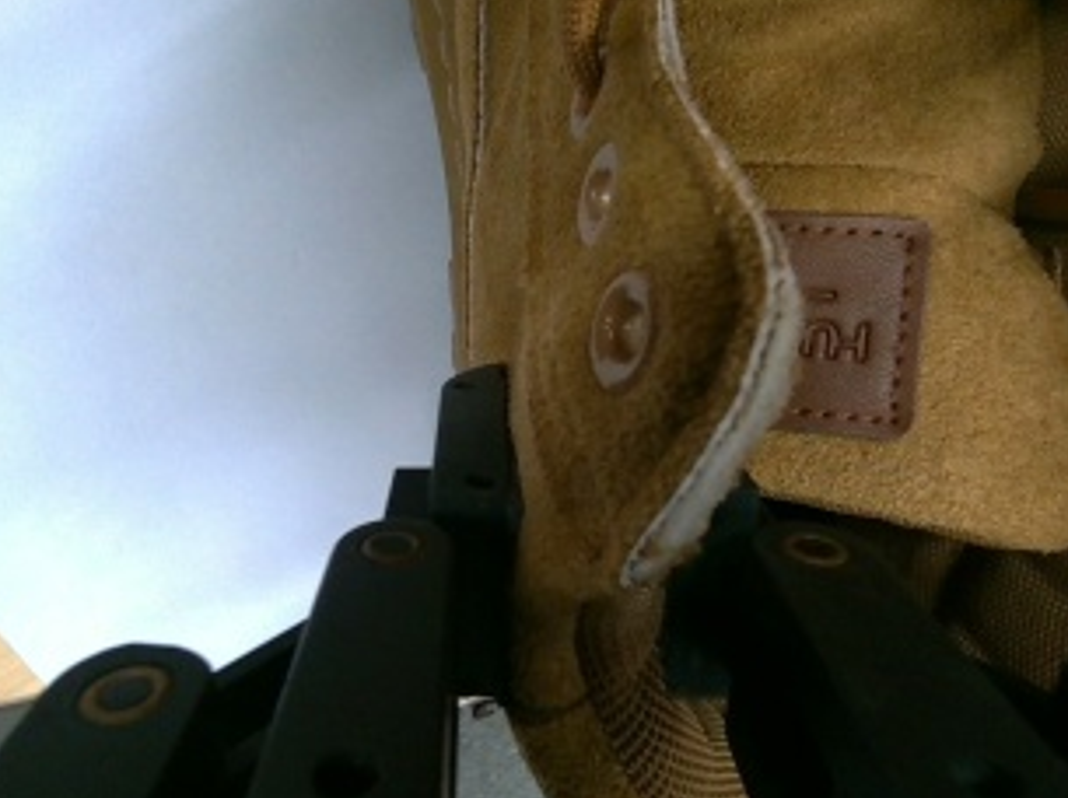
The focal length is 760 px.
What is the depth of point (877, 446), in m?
0.10
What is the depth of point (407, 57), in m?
0.19
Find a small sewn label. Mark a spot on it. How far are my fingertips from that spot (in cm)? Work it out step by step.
Where the fingertips would meet: at (562, 446), depth ≈ 11.4 cm
Small sewn label: at (852, 327), depth ≈ 10.3 cm
Ahead = object depth − fingertip depth = 10.3 − 11.4 = -1.1 cm
Right of the fingertips ≈ 3.9 cm
Down from the fingertips ≈ -1.7 cm
Straight-line distance = √(ahead² + right² + down²) = √((-1.1)² + 3.9² + (-1.7)²) = 4.4 cm
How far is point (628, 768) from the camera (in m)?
0.08
